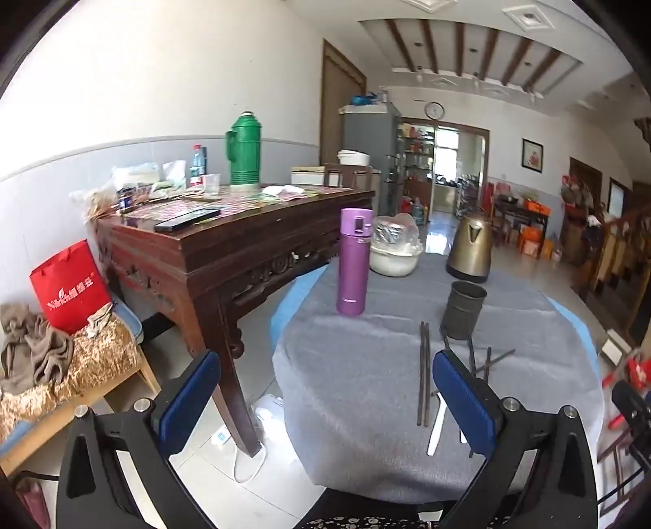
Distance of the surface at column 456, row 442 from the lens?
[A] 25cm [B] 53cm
[A]
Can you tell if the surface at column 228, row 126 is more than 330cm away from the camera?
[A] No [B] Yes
[A]
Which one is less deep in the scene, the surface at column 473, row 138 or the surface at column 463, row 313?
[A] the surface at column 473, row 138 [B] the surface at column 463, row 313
[B]
